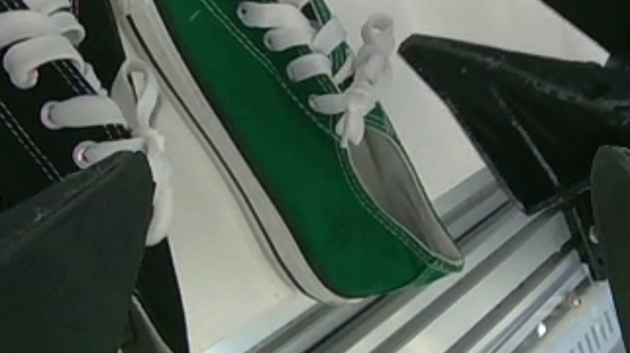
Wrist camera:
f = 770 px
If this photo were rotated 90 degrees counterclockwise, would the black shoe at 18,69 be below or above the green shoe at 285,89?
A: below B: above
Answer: A
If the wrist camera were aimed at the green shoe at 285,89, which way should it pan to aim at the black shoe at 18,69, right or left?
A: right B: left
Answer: B
